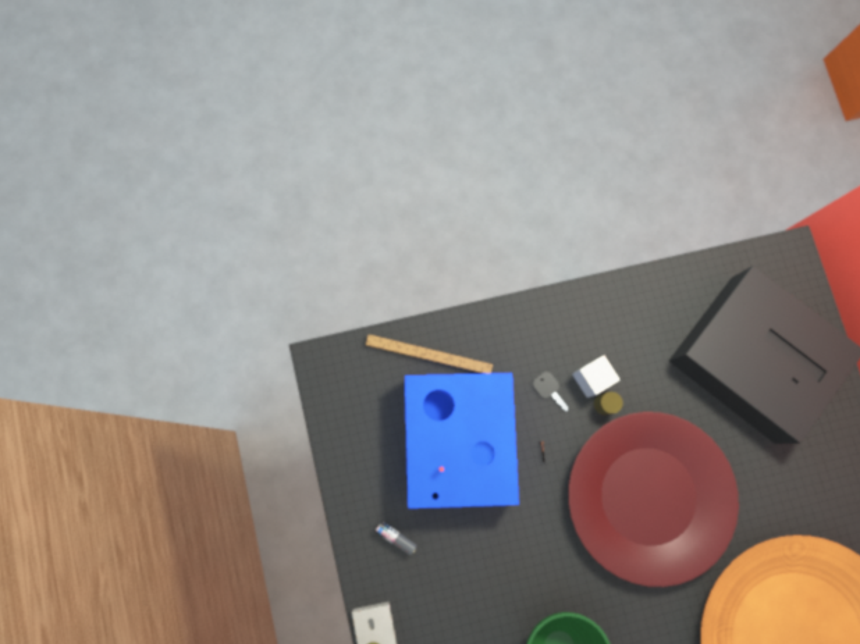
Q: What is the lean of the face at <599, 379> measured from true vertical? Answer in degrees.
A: Approx. 90°
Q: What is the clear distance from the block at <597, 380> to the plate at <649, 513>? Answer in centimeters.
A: Approx. 3.7 centimetres
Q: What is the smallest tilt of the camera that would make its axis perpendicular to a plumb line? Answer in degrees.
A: Approx. 77°
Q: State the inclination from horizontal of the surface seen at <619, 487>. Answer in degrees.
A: Approx. 0°
